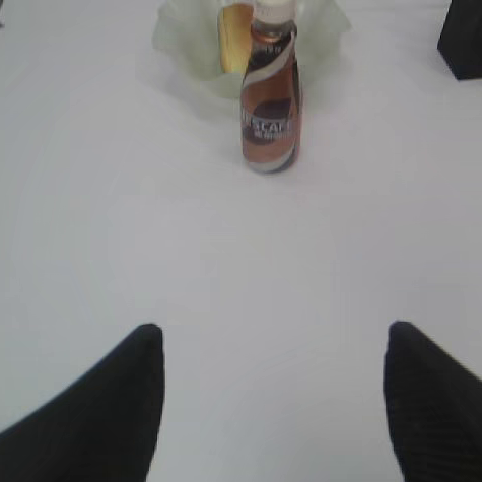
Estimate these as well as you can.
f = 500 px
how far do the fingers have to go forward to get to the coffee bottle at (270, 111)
Around 33.1 centimeters to go.
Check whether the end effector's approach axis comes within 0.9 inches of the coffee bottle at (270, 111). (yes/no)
yes
